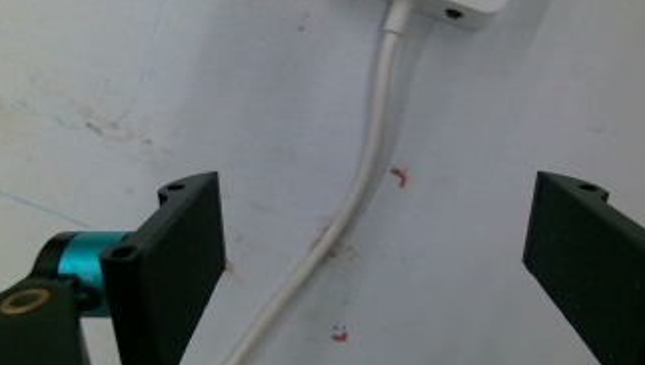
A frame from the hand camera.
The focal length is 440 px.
the spot at (536, 26)-to-spot at (242, 298) depth gap: 3.4 centimetres
larger camera distance the spot at (458, 152) or the spot at (90, 290): the spot at (458, 152)
viewer distance to the spot at (342, 316): 24.1 centimetres
